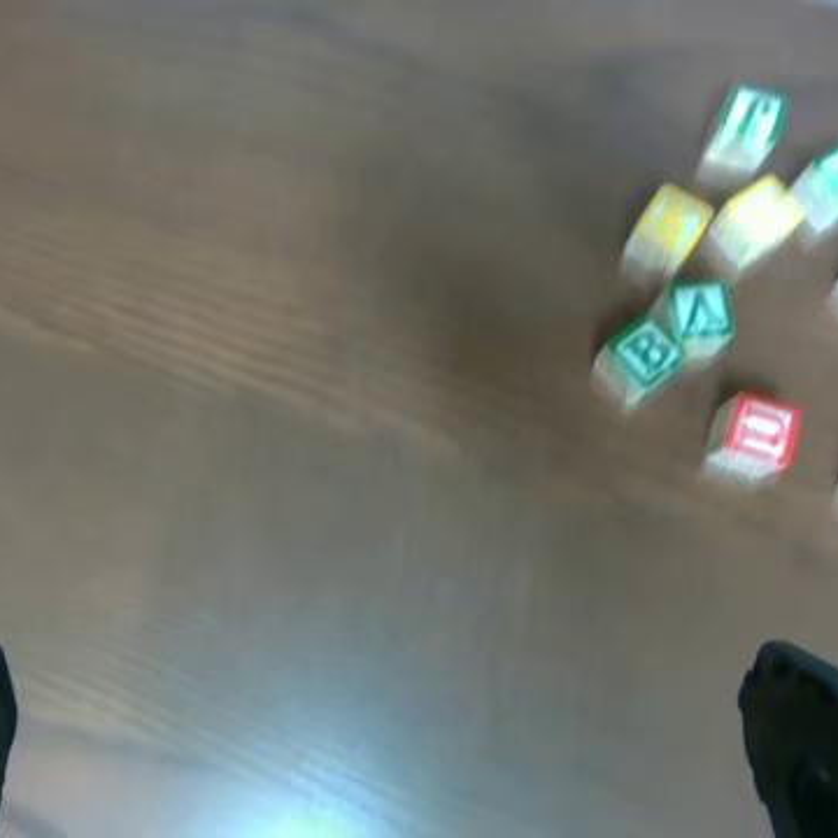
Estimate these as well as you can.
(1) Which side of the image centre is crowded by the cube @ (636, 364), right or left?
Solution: right
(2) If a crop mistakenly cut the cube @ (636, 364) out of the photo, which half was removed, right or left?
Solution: right
